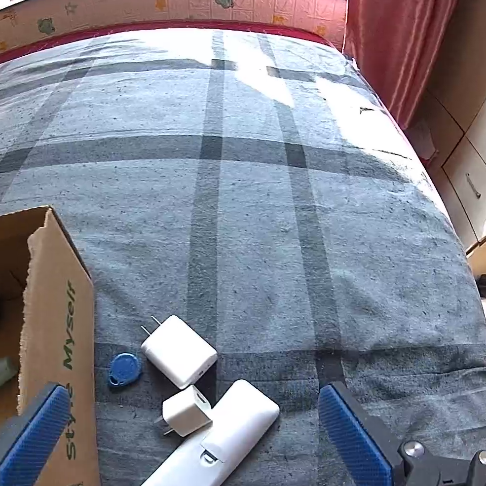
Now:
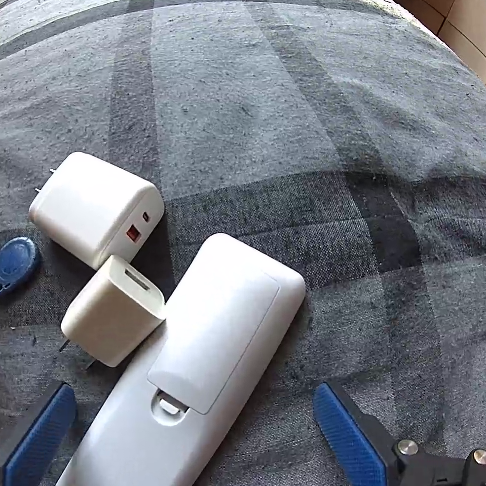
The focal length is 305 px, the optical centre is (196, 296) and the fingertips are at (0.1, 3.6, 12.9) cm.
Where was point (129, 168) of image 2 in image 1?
[198, 327]
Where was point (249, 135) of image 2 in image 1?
[269, 319]
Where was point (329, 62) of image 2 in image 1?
[334, 252]
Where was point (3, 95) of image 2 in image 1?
[101, 216]
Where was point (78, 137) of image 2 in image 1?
[166, 291]
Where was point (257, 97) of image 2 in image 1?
[279, 288]
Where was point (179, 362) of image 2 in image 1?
[217, 439]
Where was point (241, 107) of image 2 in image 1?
[268, 296]
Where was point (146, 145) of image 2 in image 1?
[210, 313]
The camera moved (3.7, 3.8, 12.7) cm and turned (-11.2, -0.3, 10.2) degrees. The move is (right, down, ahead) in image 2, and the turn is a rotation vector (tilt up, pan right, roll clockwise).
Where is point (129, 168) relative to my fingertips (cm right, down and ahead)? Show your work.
In image 1: (198, 327)
Lens distortion: too large to triangulate
Depth ≈ 14.0 cm
Right of the camera ≈ -3.3 cm
Down from the camera ≈ -6.4 cm
Offset = (right, down, depth) - fingertips = (-3.3, -6.4, 14.0) - (0.1, 3.6, 12.9) = (-3.4, -10.0, 1.1) cm
Is that point where the fingertips would close? no
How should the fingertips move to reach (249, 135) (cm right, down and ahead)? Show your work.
In image 1: (269, 319)
Lens distortion: too large to triangulate
Depth ≈ 13.6 cm
Right of the camera ≈ 2.7 cm
Down from the camera ≈ -8.1 cm
Offset = (right, down, depth) - fingertips = (2.7, -8.1, 13.6) - (0.1, 3.6, 12.9) = (2.6, -11.7, 0.7) cm
Is that point where the fingertips would close? no
